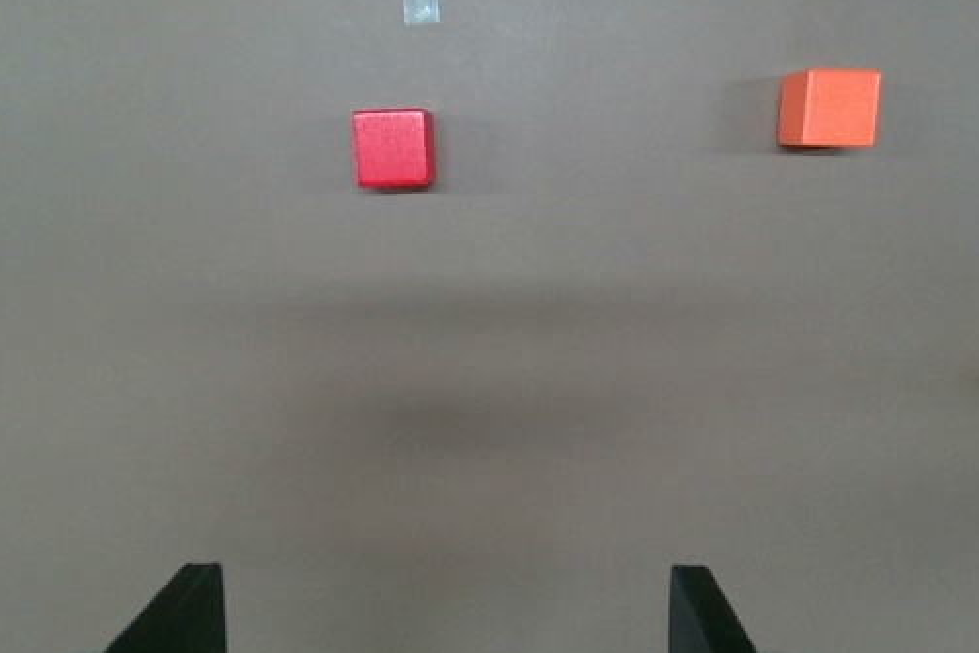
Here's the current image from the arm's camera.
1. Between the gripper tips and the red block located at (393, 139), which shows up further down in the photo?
the gripper tips
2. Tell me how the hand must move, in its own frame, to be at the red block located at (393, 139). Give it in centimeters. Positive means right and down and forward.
[-5.9, -13.5, 35.0]
